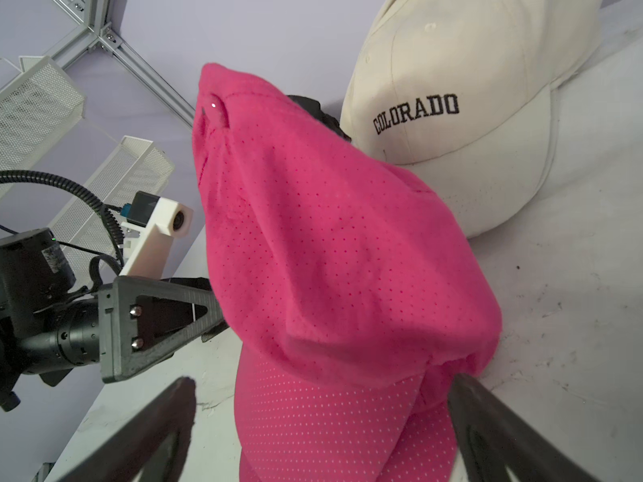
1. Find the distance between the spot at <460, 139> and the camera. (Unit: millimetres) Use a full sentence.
From where the picture was taken, the spot at <460, 139> is about 219 millimetres away.
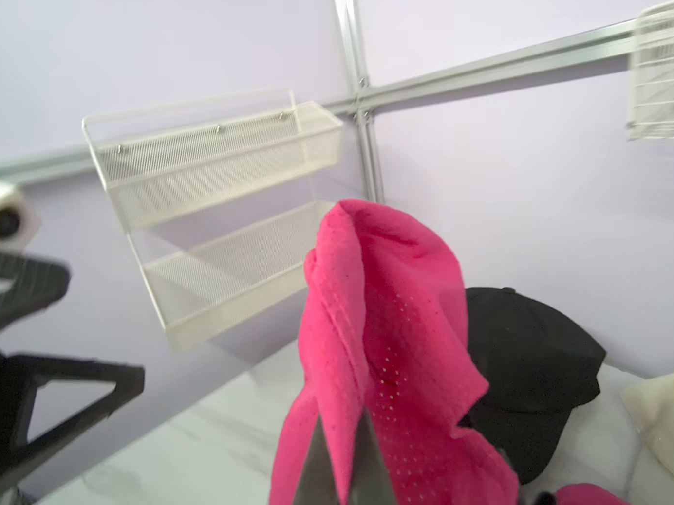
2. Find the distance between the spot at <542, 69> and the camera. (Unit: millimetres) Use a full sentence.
From where the picture was taken, the spot at <542, 69> is about 389 millimetres away.
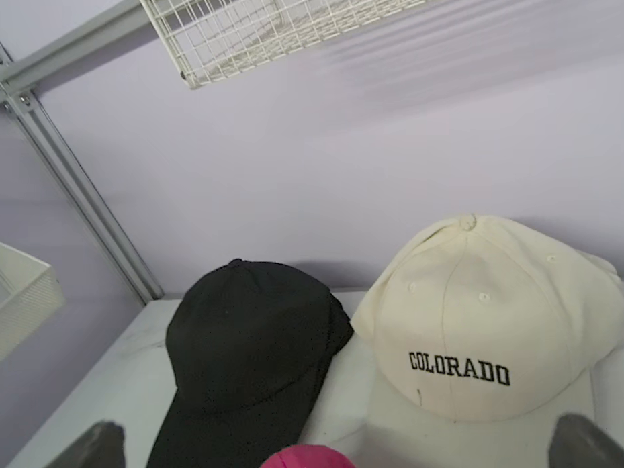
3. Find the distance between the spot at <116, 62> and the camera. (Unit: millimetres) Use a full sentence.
From where the picture was taken, the spot at <116, 62> is about 578 millimetres away.
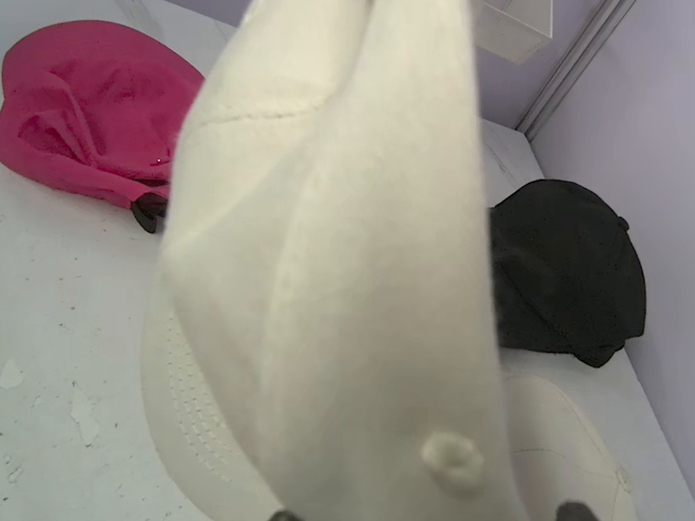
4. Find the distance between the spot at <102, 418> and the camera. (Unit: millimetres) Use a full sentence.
From where the picture was taken, the spot at <102, 418> is about 341 millimetres away.
